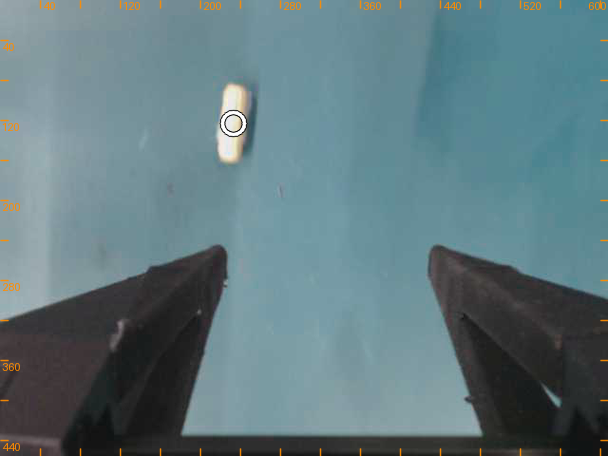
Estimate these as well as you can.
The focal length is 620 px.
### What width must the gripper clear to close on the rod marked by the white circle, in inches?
0.4

